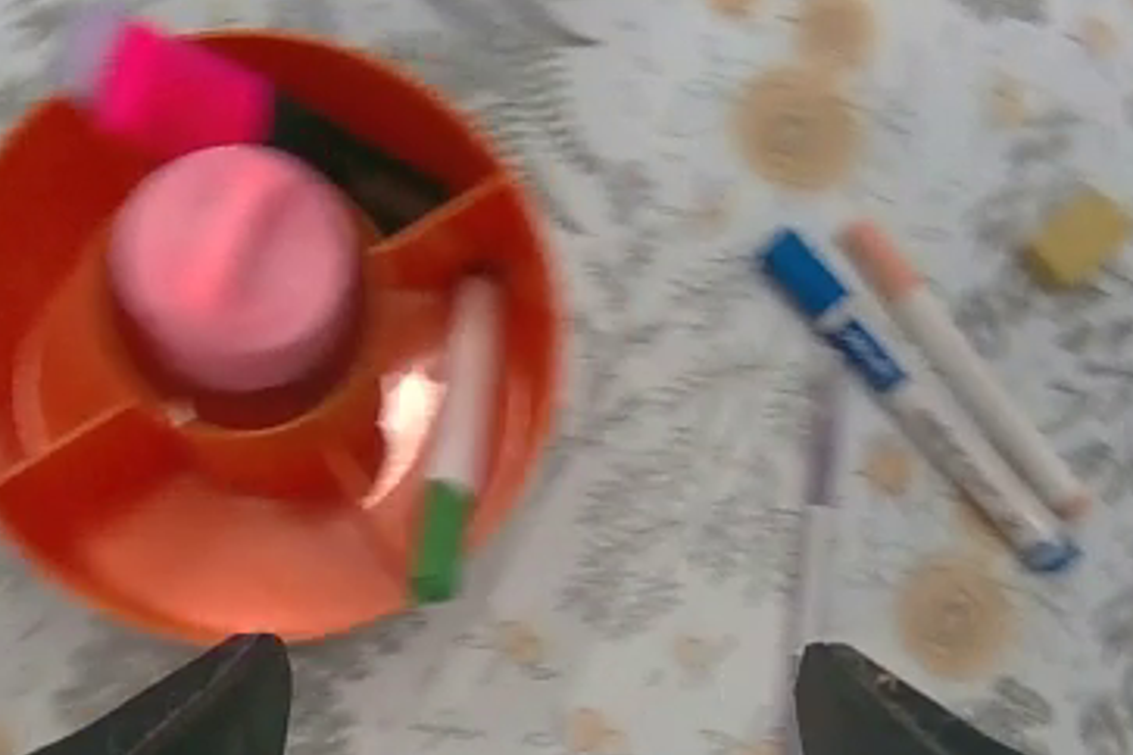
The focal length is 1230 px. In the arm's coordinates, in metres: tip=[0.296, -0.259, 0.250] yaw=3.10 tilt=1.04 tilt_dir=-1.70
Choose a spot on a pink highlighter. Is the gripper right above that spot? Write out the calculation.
Pink highlighter: at (160, 95)
Spot straight below the gripper: (439, 694)
Offset right in the image: about -0.068 m
Offset up in the image: about 0.125 m
Image right, in the arm's axes = (cos(yaw), sin(yaw)) = (cos(3.10), sin(3.10)) = (-0.999, 0.042)
Image up, in the arm's axes = (-sin(yaw), cos(yaw)) = (-0.042, -0.999)
Move = offset right * image right + offset up * image up = -0.068 * (-0.999, 0.042) + 0.125 * (-0.042, -0.999) = (0.063, -0.128) m
Target = tip + move = (0.296, -0.259) + (0.063, -0.128) = (0.359, -0.387) m
Length of the move = sqrt(0.063^2 + (-0.128)^2) = 0.143 m
Lined up (within 0.02 m)? 0.143 >= 0.02, so no
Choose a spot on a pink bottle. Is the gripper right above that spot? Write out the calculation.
Pink bottle: at (232, 244)
Spot straight below the gripper: (439, 694)
Offset right in the image: about -0.047 m
Offset up in the image: about 0.079 m
Image right, in the arm's axes = (cos(yaw), sin(yaw)) = (cos(3.10), sin(3.10)) = (-0.999, 0.042)
Image up, in the arm's axes = (-sin(yaw), cos(yaw)) = (-0.042, -0.999)
Move = offset right * image right + offset up * image up = -0.047 * (-0.999, 0.042) + 0.079 * (-0.042, -0.999) = (0.044, -0.081) m
Target = tip + move = (0.296, -0.259) + (0.044, -0.081) = (0.340, -0.340) m
Length of the move = sqrt(0.044^2 + (-0.081)^2) = 0.092 m
Lined up (within 0.02 m)? 0.092 >= 0.02, so no
